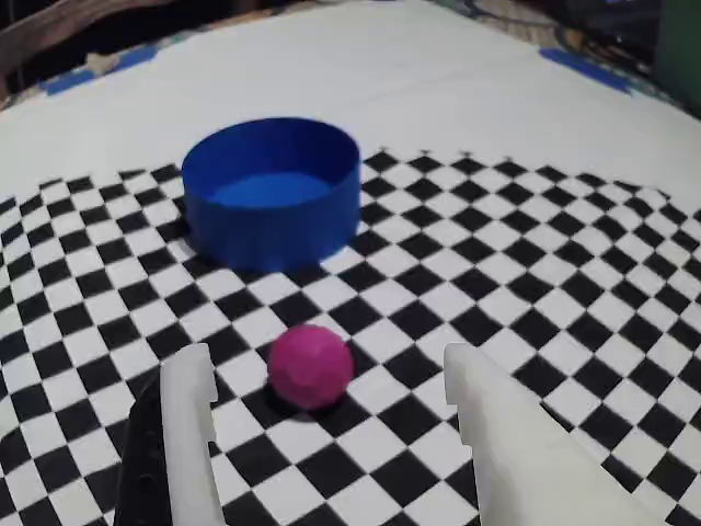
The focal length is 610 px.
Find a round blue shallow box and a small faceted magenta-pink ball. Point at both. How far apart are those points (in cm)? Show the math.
Round blue shallow box: at (273, 193), depth: about 36.0 cm
Small faceted magenta-pink ball: at (310, 367), depth: about 22.0 cm
Offset in the image plane: about 9.1 cm
Depth offset = 36.0 - 22.0 = 14.0 cm
Straight-line distance = sqrt(offset in the image plane^2 + depth offset^2) = sqrt(9.1^2 + 14.0^2) = 16.7 cm
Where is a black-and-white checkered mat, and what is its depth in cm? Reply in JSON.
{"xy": [569, 275], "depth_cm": 31.0}
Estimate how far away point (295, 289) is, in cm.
29.3
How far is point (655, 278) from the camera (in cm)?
31.0
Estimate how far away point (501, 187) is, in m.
0.372
